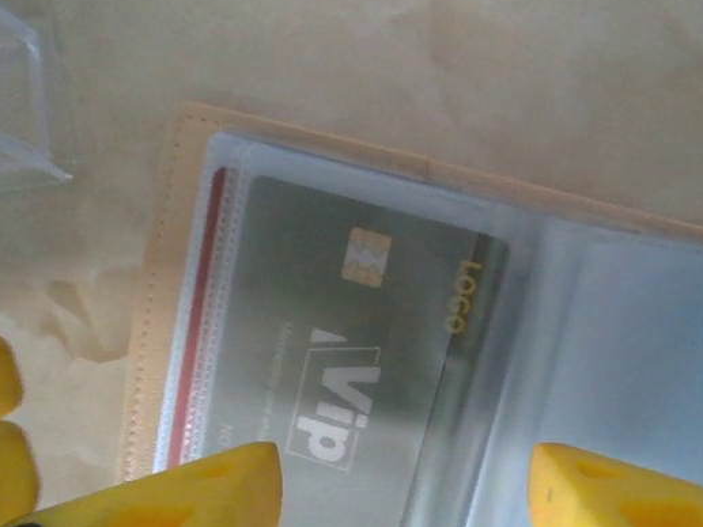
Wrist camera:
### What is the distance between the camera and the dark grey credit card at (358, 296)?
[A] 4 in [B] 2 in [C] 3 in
[A]

